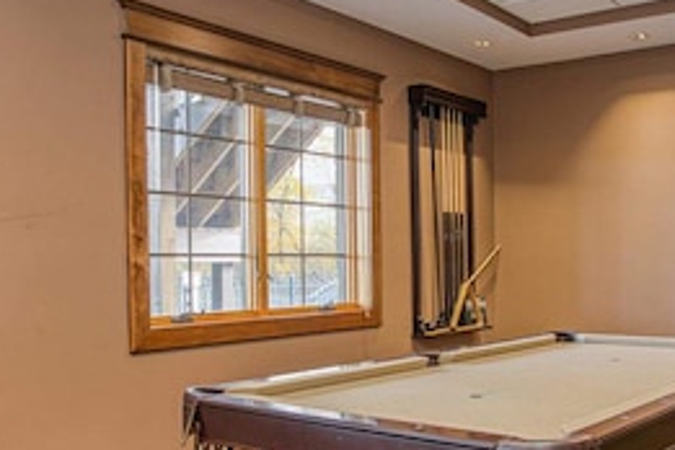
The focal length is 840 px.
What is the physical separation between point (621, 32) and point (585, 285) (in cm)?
161

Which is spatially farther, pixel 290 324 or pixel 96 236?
pixel 290 324

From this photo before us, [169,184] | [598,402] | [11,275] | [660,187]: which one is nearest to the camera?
[598,402]

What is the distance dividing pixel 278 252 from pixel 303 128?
68cm

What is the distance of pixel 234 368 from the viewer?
3.93m

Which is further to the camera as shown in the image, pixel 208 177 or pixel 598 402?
pixel 208 177

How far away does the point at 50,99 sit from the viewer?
3.36 metres

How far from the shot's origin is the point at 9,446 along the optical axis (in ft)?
10.3

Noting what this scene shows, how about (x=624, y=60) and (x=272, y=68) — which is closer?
(x=272, y=68)

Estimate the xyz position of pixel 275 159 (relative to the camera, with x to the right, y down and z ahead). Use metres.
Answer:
(-0.29, -0.32, 4.31)

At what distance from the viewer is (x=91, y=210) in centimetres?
345

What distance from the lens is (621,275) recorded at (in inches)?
204

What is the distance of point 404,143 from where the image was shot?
16.5 ft

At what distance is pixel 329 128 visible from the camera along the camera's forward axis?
4646 mm

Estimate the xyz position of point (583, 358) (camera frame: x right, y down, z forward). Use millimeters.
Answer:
(997, 539, 3255)

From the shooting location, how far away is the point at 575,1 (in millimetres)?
4479

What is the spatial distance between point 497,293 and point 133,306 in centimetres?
296

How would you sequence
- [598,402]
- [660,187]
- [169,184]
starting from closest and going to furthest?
[598,402] → [169,184] → [660,187]

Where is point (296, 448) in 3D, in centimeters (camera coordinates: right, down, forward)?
(-10, 54, 201)

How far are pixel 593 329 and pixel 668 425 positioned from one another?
3.40 m

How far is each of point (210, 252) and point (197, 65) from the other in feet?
2.70

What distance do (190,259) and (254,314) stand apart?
44 cm

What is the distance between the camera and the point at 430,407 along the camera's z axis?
7.09 feet
